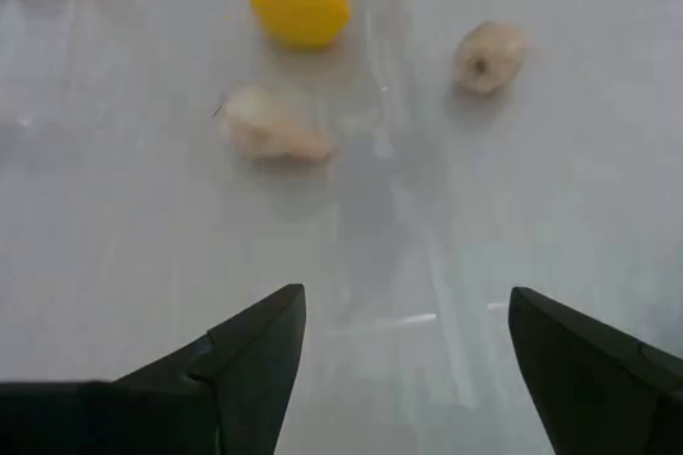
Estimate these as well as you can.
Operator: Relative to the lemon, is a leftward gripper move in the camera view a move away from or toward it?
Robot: Toward.
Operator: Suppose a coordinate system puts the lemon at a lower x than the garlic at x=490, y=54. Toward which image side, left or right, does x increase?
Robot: Right.
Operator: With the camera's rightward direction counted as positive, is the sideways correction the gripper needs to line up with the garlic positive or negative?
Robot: Positive.
